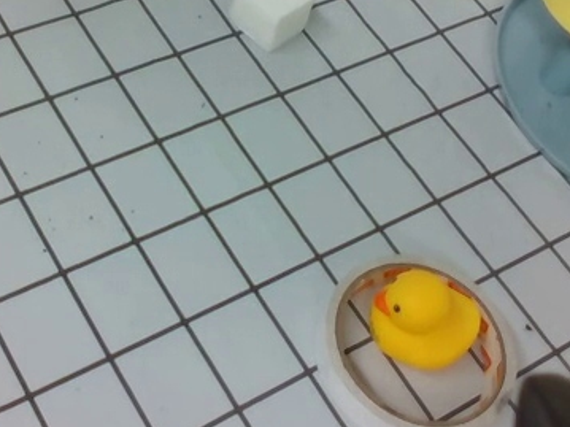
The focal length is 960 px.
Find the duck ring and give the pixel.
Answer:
[419,351]

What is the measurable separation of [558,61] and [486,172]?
3.13 inches

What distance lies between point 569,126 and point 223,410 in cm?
25.7

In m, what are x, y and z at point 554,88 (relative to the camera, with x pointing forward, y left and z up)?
(0.546, -0.148, 0.070)

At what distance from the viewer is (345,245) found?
0.47 m

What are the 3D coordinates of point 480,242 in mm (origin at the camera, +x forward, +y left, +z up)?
(490, -96, -14)

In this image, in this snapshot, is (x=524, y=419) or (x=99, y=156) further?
(x=99, y=156)

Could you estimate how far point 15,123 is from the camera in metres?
0.45

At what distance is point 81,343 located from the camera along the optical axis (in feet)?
1.34

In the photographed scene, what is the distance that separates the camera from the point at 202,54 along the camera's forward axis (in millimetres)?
504

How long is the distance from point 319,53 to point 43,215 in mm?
182

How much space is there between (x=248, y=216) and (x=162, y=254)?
0.05 meters

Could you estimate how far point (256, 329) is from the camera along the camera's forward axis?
0.43 m

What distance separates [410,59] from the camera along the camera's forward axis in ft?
1.76

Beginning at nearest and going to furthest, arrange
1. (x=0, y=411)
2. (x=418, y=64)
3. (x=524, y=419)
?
(x=524, y=419) → (x=0, y=411) → (x=418, y=64)

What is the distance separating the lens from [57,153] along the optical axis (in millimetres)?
452

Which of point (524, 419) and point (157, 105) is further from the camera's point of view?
point (157, 105)

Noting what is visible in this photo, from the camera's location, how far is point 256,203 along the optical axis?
0.47 m
